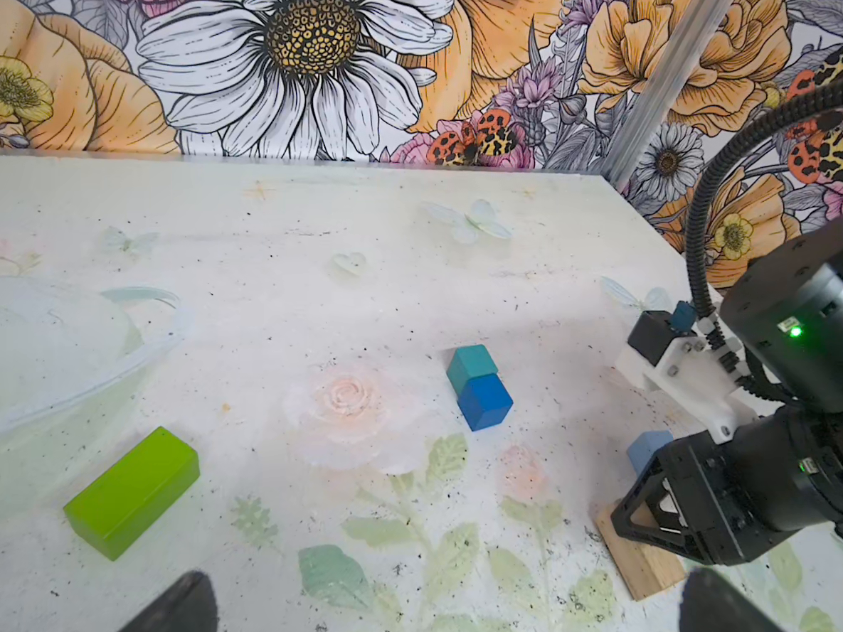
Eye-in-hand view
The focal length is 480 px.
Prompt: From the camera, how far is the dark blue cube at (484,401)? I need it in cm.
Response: around 38.7 centimetres

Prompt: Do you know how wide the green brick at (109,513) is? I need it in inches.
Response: around 1.4 inches

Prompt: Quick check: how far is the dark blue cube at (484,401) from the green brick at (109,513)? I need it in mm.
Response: around 249 millimetres

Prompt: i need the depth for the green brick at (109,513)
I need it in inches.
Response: around 10.1 inches

